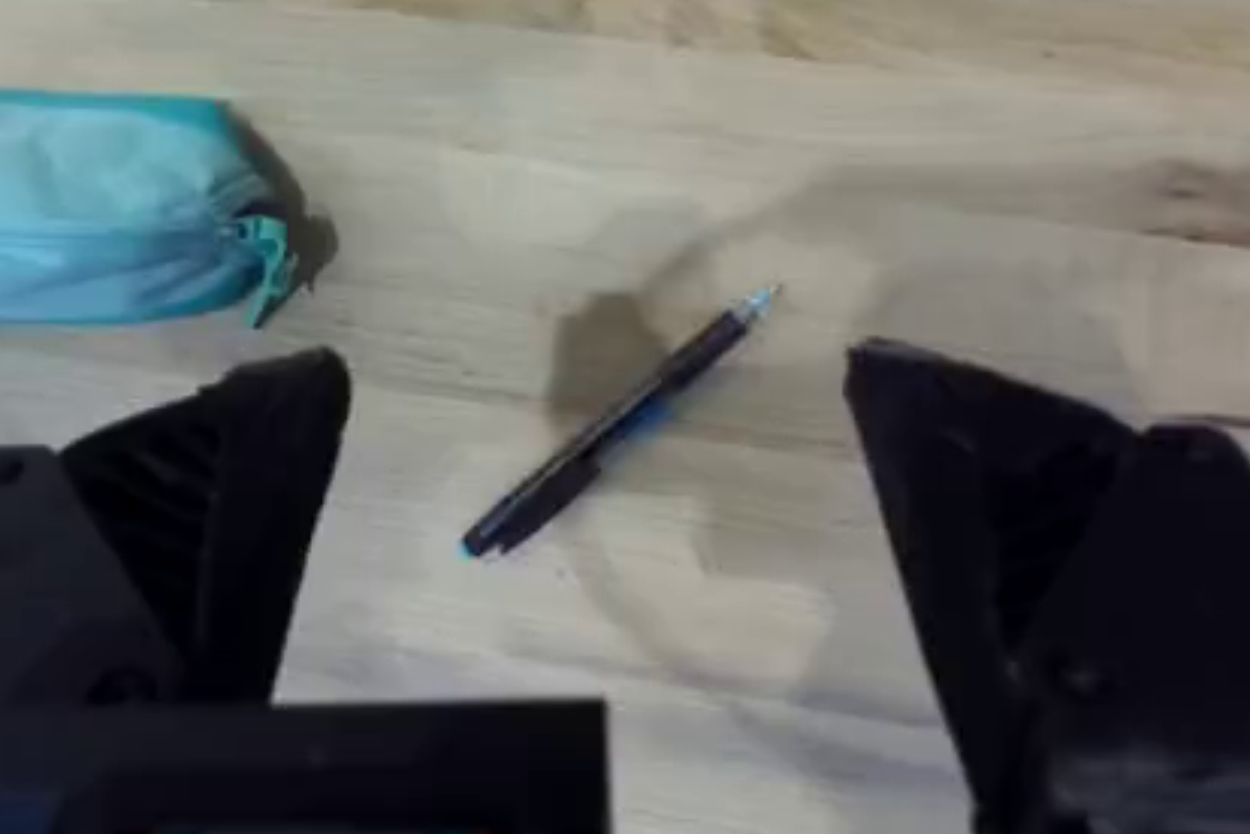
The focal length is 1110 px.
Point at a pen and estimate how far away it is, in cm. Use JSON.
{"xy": [560, 478], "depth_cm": 39.2}
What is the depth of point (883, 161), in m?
0.384
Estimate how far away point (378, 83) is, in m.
0.406
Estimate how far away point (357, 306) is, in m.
0.408
